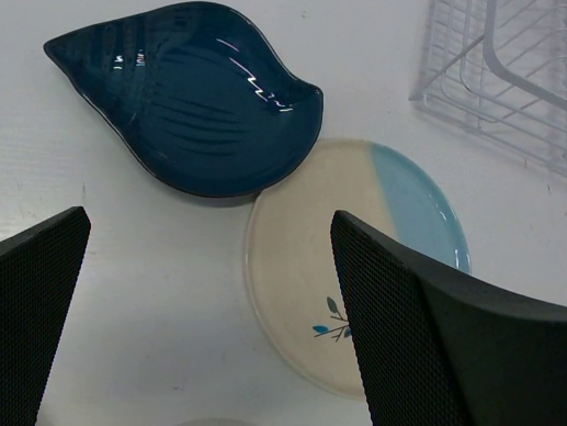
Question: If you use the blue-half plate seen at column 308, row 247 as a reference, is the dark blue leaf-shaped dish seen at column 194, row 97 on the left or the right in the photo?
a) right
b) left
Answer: b

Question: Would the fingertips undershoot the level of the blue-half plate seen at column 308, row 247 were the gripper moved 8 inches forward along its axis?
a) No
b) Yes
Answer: a

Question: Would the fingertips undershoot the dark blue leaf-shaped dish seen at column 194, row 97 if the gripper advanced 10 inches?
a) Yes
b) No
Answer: b

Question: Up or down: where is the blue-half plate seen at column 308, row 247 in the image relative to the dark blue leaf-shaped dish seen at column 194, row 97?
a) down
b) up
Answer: a

